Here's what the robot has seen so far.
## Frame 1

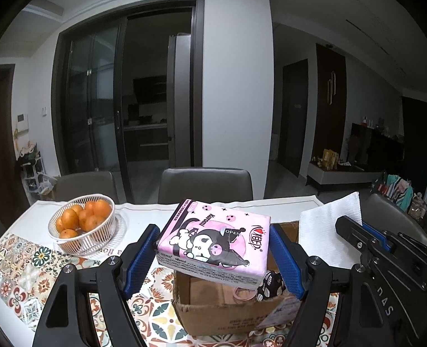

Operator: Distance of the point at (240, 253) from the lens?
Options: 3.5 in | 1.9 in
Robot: 3.5 in
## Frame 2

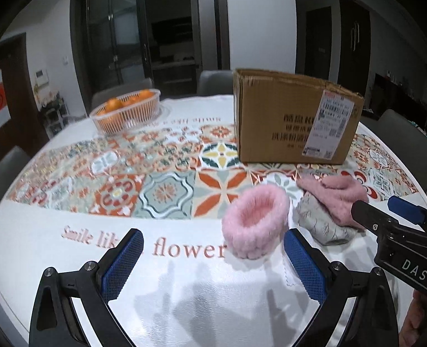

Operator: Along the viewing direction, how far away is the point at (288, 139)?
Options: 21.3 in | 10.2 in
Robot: 10.2 in
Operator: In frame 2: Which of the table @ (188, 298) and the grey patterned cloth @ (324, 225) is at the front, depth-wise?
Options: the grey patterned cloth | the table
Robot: the table
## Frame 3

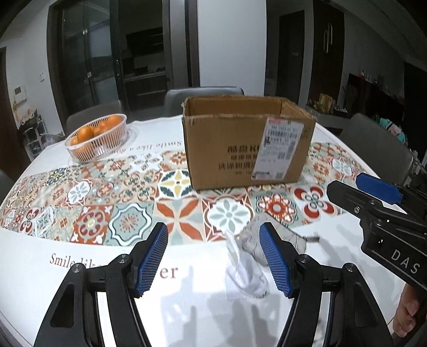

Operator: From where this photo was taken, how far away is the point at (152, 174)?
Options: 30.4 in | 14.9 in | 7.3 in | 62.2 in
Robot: 14.9 in
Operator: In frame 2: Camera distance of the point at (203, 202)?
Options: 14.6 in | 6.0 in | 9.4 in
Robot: 9.4 in
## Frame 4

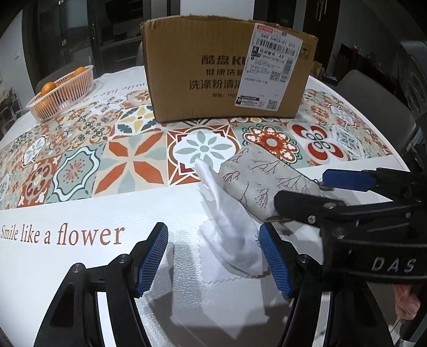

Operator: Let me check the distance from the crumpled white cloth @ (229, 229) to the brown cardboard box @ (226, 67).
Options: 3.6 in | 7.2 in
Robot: 7.2 in
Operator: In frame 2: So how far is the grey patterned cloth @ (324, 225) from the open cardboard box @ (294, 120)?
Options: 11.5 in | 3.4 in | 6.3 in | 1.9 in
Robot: 6.3 in
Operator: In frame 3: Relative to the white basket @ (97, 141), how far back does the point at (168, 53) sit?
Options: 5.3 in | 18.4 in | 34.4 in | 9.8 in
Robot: 34.4 in
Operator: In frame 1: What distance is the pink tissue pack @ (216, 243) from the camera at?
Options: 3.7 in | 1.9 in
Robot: 3.7 in
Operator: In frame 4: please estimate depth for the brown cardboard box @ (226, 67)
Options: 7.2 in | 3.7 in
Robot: 7.2 in
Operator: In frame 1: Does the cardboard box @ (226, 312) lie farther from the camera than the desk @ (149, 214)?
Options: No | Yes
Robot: No
